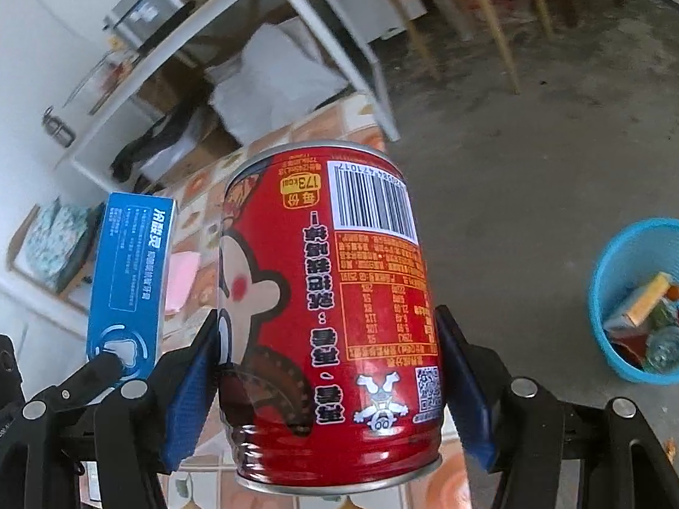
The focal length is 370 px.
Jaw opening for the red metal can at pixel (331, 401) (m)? 0.053
